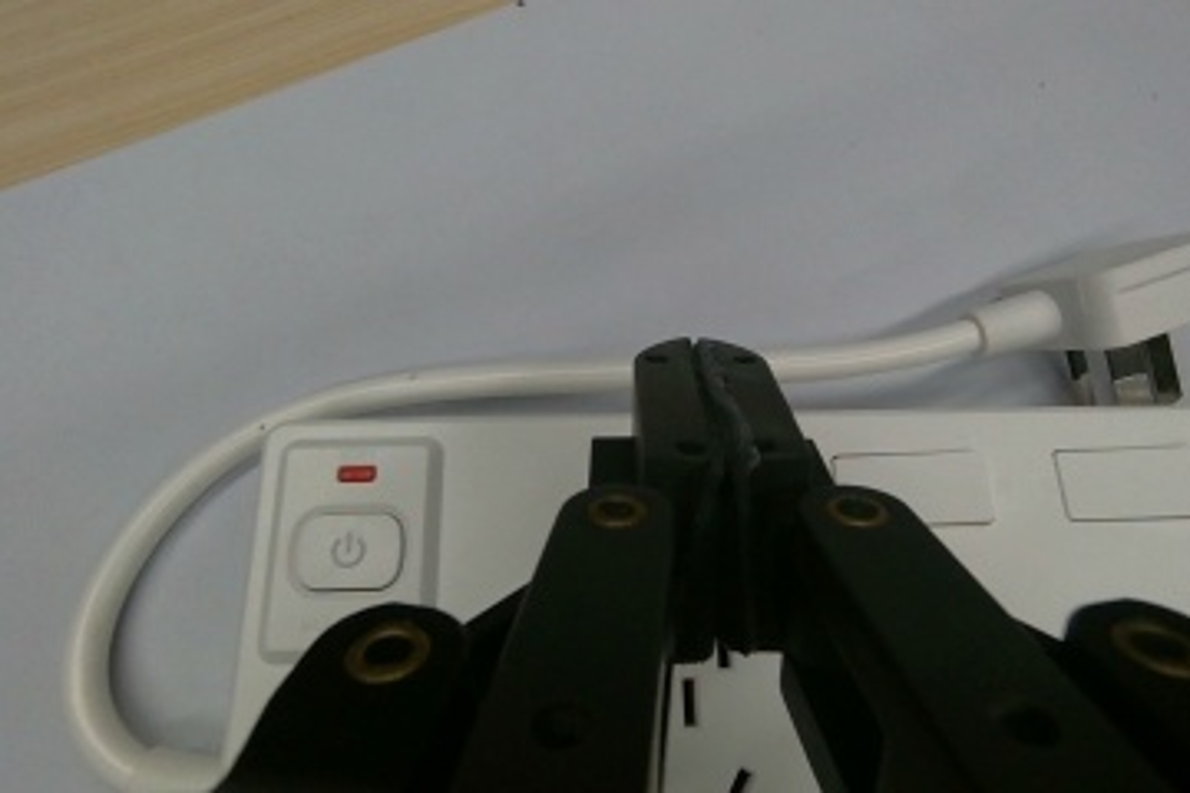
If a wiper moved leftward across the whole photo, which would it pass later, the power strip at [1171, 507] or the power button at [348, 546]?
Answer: The power button
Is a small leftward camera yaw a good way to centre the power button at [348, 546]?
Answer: Yes
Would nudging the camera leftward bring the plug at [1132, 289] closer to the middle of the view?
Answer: No
